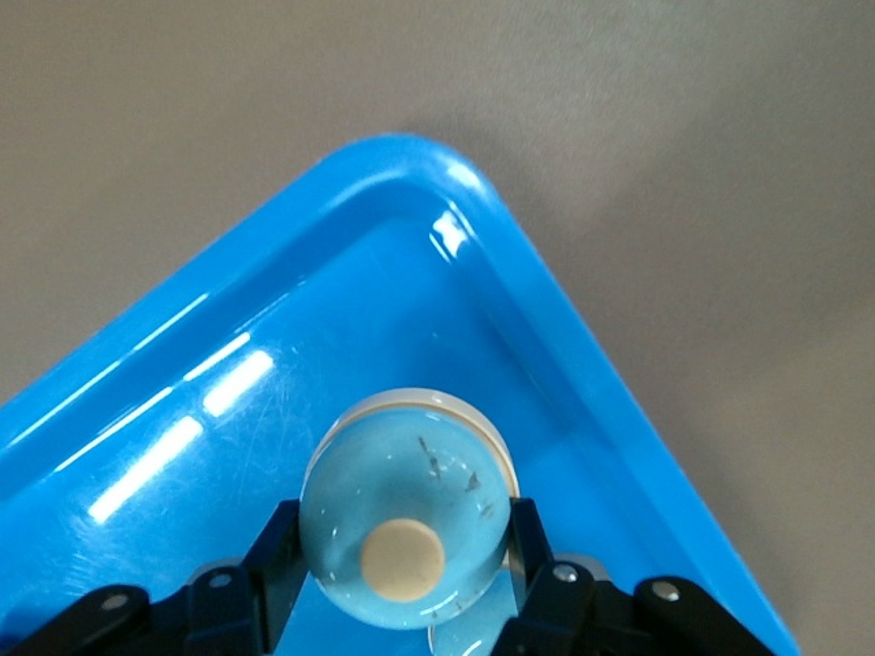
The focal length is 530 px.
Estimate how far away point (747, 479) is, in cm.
21.3
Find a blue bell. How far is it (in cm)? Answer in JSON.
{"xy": [402, 528], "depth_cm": 12.4}
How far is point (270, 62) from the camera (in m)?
0.186
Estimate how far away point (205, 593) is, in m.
0.108
